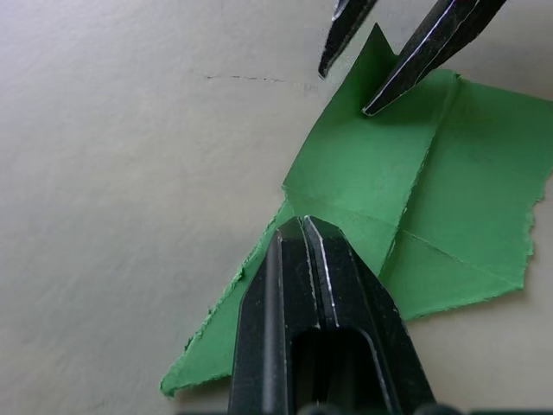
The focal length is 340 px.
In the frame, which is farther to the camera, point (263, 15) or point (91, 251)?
point (263, 15)

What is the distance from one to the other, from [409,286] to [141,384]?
0.075 metres

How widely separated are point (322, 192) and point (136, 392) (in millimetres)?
75

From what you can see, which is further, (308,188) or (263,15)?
(263,15)

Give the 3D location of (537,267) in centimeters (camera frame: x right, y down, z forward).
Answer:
(7.8, 1.8, 10.1)

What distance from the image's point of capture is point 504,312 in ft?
0.310

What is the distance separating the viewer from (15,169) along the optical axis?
11.2 centimetres

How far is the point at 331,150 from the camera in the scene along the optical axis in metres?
0.116

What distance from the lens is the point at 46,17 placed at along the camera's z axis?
148 mm

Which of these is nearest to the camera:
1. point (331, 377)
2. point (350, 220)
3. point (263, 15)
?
point (331, 377)

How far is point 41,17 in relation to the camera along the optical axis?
14.8 cm

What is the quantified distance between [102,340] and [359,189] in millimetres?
86

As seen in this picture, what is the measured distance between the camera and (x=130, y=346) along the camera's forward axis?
8.7 cm

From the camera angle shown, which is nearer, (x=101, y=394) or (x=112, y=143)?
(x=101, y=394)

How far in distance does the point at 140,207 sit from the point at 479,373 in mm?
108

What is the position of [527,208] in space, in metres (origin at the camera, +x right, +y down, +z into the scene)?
(0.080, 0.001, 0.107)

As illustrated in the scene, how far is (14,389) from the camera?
82 millimetres

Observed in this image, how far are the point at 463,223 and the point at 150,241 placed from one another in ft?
0.315

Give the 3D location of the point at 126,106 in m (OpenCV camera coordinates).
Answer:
(-0.056, -0.037, 0.126)

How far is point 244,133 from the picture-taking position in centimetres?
12.1

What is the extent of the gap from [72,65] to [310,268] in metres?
0.132

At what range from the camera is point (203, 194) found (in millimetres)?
110

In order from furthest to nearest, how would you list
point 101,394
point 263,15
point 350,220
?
point 263,15
point 350,220
point 101,394
